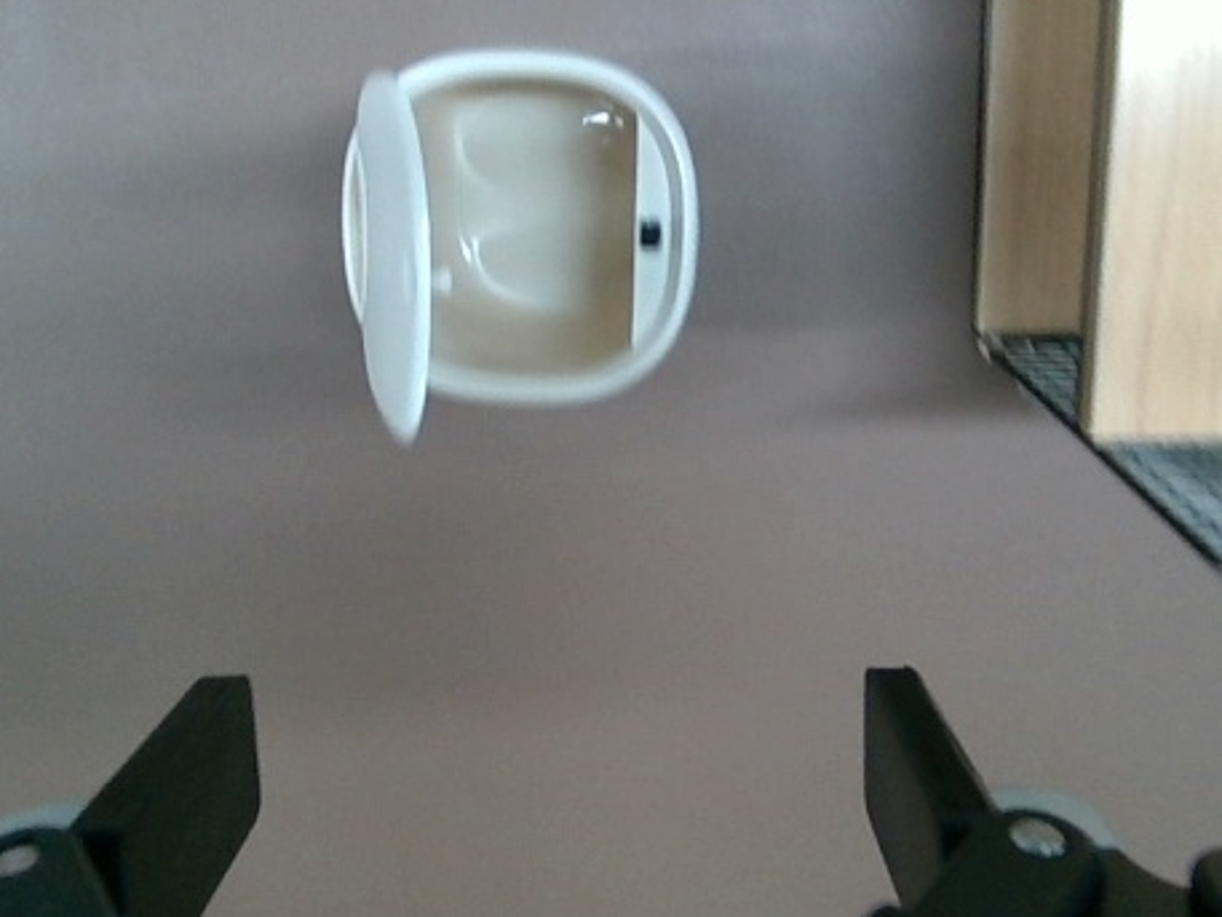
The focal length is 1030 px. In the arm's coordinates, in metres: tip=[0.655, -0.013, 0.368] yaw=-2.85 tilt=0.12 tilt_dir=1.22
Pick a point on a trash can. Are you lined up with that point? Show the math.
Trash can: at (541, 239)
Spot straight below the gripper: (656, 306)
Error right in the picture ≈ -0.065 m
Error up in the picture ≈ 0.007 m
Picture right, in the arm's axes = (cos(yaw), sin(yaw)) = (cos(-2.85), sin(-2.85)) = (-0.958, -0.287)
Picture up, in the arm's axes = (-sin(yaw), cos(yaw)) = (0.287, -0.958)
Move = error right · picture right + error up · picture up = -0.065 · (-0.958, -0.287) + 0.007 · (0.287, -0.958) = (0.064, 0.012) m
Goal = tip + move = (0.655, -0.013) + (0.064, 0.012) = (0.719, -0.001) m
Length of the move = √(0.064² + 0.012²) = 0.065 m
Lined up (within 0.02 m)? 0.065 ≥ 0.02, so no
